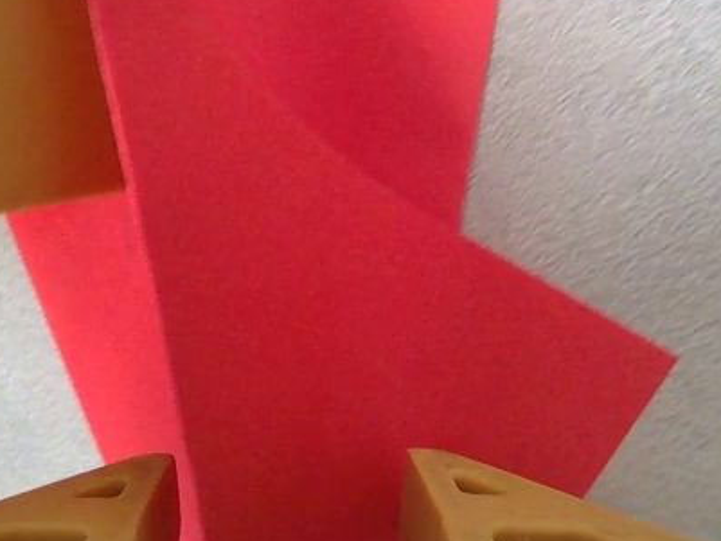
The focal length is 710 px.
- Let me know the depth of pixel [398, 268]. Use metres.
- 0.10 metres or so.
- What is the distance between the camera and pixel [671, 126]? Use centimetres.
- Close to 9 centimetres.
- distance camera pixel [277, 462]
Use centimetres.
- Close to 10 centimetres.
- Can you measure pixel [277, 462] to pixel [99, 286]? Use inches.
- Straight line: 2 inches.
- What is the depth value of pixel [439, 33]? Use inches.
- Depth: 4 inches.
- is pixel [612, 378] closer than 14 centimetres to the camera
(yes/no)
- Yes
